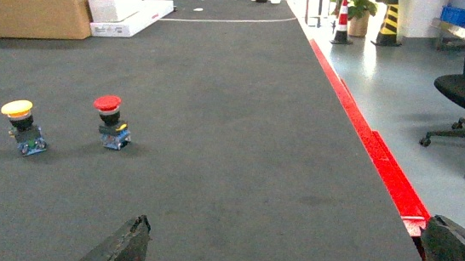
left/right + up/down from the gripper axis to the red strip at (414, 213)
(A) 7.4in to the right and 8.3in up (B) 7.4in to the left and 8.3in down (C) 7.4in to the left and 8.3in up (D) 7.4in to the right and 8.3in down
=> (D)
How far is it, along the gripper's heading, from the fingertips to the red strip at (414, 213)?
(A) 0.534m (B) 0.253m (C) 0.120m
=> (B)
